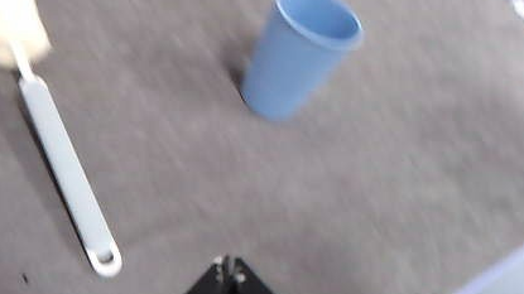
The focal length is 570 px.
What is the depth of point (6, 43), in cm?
44.6
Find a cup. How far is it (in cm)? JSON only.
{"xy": [293, 63], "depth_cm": 47.3}
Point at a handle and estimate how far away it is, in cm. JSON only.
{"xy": [102, 255], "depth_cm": 37.7}
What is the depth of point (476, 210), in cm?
56.8
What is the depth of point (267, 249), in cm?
43.8
